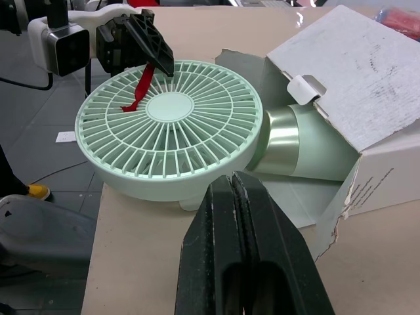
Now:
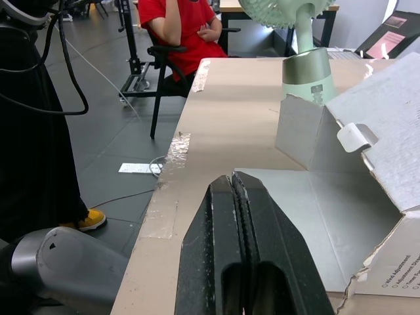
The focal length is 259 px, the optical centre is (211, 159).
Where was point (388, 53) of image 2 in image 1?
[315, 2]
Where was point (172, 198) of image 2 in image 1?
hidden
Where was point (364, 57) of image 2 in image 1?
[294, 5]
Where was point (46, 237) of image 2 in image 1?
[0, 205]
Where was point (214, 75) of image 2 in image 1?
hidden
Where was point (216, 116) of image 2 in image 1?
hidden
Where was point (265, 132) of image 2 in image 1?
hidden
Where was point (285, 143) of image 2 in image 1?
hidden
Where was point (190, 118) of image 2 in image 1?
hidden
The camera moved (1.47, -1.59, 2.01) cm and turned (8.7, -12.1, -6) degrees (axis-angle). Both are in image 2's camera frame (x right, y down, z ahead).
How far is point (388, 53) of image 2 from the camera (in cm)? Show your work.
In image 1: (315, 2)
Lens distortion: small
Corrected for the turn = (315, 2) rotated by (-8.7, 12.1, 6) degrees = (389, 52)
Parallax in x = 389 - 388 = 1 px, too small to triangulate
Depth by eye ≈ 94.4 cm
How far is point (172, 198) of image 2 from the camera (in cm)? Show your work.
In image 1: hidden, so can't triangulate
Depth by eye ≈ 26.8 cm
